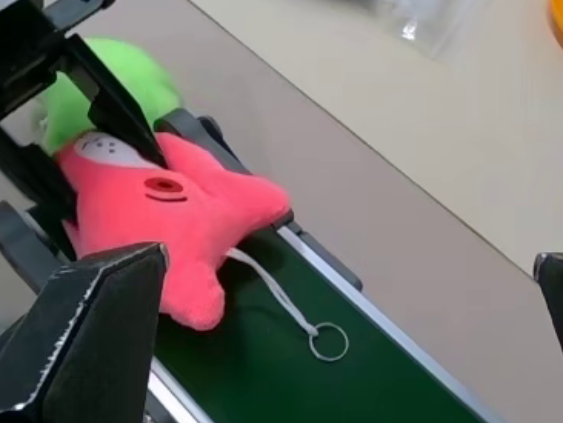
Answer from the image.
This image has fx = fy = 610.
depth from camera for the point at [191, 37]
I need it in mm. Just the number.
460
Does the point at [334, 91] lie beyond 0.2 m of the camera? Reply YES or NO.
YES.
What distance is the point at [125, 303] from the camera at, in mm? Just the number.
82
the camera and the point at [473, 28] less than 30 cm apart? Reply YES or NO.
NO.
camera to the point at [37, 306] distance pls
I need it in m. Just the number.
0.071
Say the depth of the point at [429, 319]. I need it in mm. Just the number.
339
